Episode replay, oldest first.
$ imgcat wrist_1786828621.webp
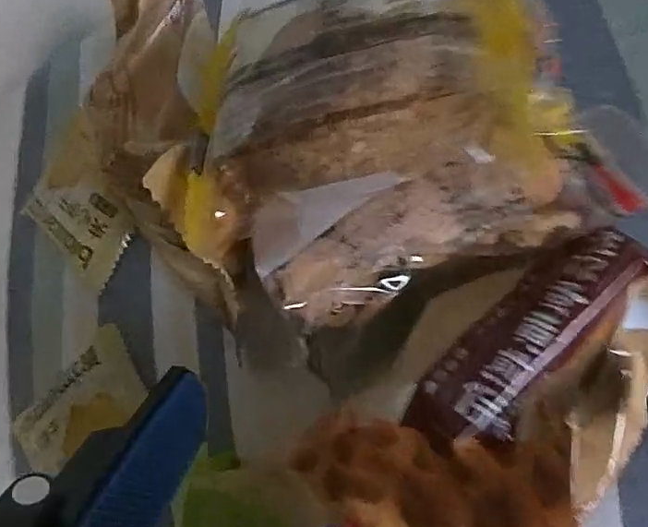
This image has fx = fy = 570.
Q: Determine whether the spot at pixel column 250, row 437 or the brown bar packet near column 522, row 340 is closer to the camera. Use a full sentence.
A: In the depth comparison of the spot at pixel column 250, row 437 and the brown bar packet near column 522, row 340, the closer one is the brown bar packet near column 522, row 340.
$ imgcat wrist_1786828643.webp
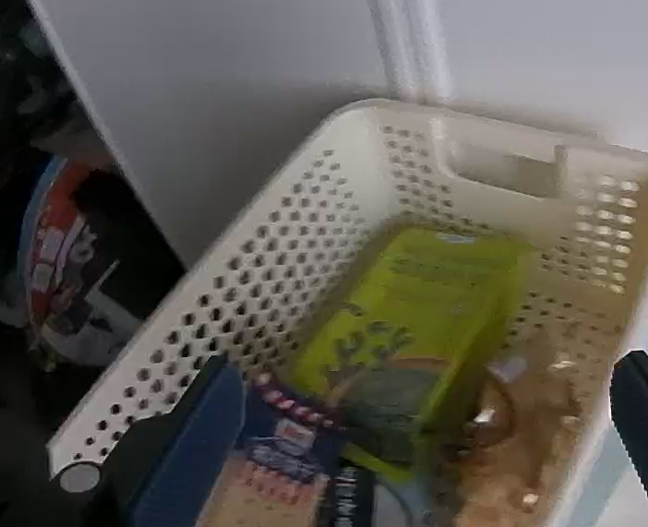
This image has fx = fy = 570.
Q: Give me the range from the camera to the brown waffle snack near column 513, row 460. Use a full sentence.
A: The brown waffle snack near column 513, row 460 appears at a camera distance of 202 millimeters.
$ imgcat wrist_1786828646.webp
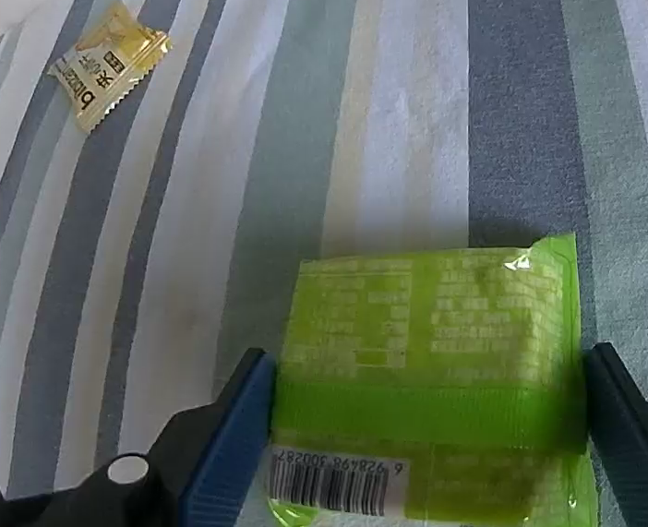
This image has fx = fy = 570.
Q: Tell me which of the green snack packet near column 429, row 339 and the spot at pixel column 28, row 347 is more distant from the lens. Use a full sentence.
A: Of the green snack packet near column 429, row 339 and the spot at pixel column 28, row 347, the one sitting further away is the spot at pixel column 28, row 347.
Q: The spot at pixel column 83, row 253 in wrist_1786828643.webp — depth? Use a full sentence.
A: The camera is separated from the spot at pixel column 83, row 253 in wrist_1786828643.webp by 992 millimeters.
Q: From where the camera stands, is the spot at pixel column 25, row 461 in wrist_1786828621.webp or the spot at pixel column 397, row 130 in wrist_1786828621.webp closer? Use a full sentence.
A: Of the spot at pixel column 25, row 461 in wrist_1786828621.webp and the spot at pixel column 397, row 130 in wrist_1786828621.webp, the one in front from the camera's view is the spot at pixel column 397, row 130 in wrist_1786828621.webp.
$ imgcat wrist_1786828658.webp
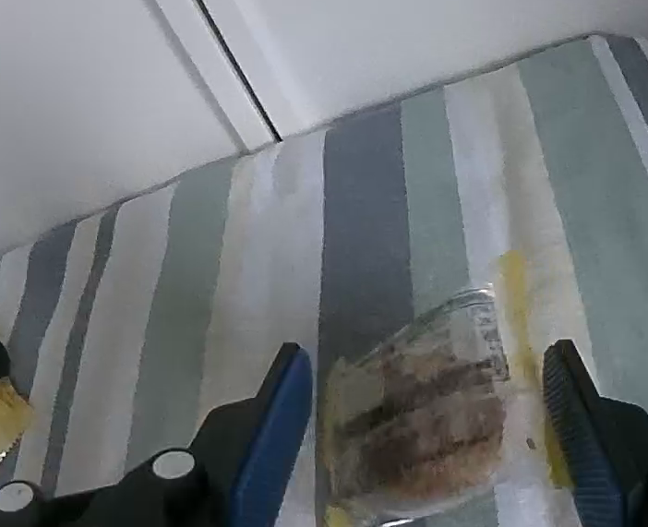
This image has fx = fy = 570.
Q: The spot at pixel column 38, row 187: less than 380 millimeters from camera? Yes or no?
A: Yes
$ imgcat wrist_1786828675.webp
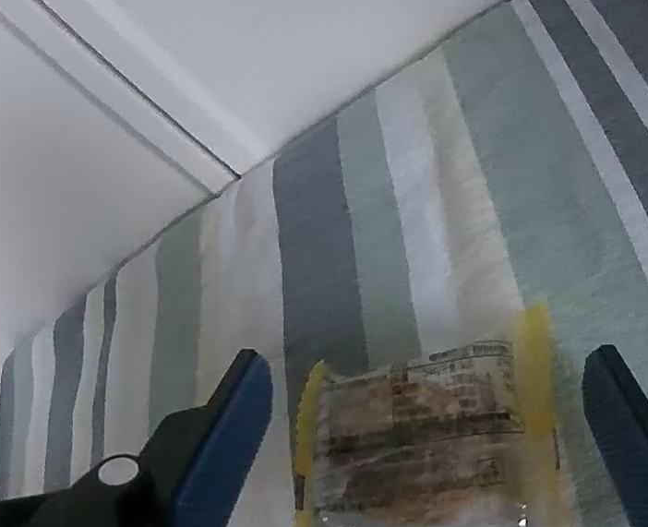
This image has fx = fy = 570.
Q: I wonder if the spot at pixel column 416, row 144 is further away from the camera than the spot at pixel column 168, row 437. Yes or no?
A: Yes
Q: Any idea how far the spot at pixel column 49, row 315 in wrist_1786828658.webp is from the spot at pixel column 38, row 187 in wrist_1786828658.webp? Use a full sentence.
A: The spot at pixel column 38, row 187 in wrist_1786828658.webp lies at a distance from the spot at pixel column 49, row 315 in wrist_1786828658.webp of about 61 millimeters.
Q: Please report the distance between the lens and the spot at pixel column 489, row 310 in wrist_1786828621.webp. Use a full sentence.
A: Looking through the camera, the spot at pixel column 489, row 310 in wrist_1786828621.webp is about 101 millimeters away.
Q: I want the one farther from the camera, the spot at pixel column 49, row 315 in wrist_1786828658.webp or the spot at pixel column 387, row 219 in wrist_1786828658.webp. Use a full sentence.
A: Measured from the camera, the farther of the spot at pixel column 49, row 315 in wrist_1786828658.webp and the spot at pixel column 387, row 219 in wrist_1786828658.webp is the spot at pixel column 49, row 315 in wrist_1786828658.webp.
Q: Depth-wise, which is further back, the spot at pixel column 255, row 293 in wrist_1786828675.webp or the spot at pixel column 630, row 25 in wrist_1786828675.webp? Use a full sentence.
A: Given the spot at pixel column 255, row 293 in wrist_1786828675.webp and the spot at pixel column 630, row 25 in wrist_1786828675.webp, the farther one from the lens is the spot at pixel column 255, row 293 in wrist_1786828675.webp.
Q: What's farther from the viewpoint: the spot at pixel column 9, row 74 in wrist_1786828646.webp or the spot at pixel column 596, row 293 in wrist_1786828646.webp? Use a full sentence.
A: Between the spot at pixel column 9, row 74 in wrist_1786828646.webp and the spot at pixel column 596, row 293 in wrist_1786828646.webp, the more distant from the lens is the spot at pixel column 9, row 74 in wrist_1786828646.webp.
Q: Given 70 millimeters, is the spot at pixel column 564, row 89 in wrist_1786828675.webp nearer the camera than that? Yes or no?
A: No
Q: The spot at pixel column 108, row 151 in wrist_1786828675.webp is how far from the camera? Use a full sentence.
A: The estimated depth of the spot at pixel column 108, row 151 in wrist_1786828675.webp from the camera is 225 millimeters.
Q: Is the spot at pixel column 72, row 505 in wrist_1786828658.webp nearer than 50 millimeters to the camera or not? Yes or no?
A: No
